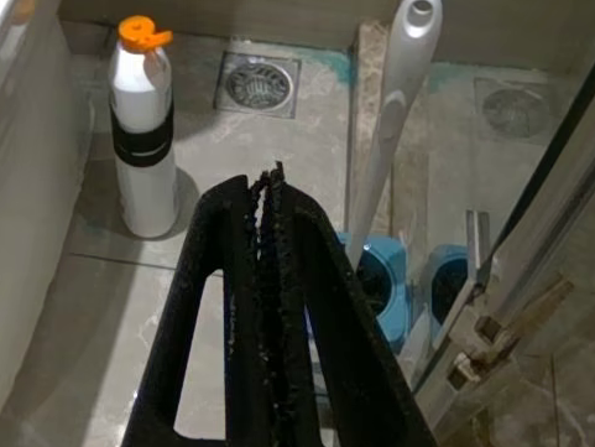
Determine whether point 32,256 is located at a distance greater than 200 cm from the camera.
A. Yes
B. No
B
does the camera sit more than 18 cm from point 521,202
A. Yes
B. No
A
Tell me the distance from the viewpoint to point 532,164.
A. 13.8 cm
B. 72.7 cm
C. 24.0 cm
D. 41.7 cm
D
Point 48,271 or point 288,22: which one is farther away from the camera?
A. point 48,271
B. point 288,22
B
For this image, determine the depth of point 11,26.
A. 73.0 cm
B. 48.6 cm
B
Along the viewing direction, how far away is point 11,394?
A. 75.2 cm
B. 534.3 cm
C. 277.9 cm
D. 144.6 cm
A
